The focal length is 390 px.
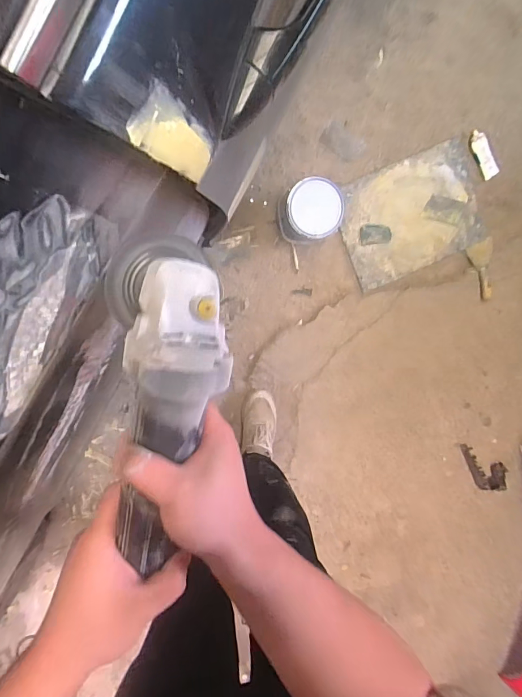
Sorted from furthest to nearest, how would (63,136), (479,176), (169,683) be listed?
(479,176) → (169,683) → (63,136)

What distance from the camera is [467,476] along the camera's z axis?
54.74 inches

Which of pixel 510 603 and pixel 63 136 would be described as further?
pixel 510 603

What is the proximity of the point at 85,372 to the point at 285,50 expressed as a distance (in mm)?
340

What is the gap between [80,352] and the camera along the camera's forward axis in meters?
0.372

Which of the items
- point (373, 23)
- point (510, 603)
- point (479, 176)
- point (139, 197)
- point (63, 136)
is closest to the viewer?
point (63, 136)

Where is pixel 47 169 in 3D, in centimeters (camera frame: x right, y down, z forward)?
(-12.7, -10.6, 23.2)

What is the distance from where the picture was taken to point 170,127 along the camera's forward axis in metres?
0.254

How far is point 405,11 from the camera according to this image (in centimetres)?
111.9

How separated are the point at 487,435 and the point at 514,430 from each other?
0.104 meters

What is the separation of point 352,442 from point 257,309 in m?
0.549

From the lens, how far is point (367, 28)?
1113mm

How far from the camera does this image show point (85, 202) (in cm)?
26.0

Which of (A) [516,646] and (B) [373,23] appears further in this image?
(A) [516,646]

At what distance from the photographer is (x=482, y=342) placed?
4.288ft

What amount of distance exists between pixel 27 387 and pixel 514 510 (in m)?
1.665

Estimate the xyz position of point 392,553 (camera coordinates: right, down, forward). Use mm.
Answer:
(478, 745, 1417)

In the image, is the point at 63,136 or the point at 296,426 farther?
the point at 296,426

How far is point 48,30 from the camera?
190mm

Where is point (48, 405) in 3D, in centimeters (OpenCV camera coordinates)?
(-20.3, 5.4, 37.3)

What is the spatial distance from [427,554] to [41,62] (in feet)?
5.591

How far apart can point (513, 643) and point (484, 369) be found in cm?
112.1

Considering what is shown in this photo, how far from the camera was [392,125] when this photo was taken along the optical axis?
116.9 centimetres
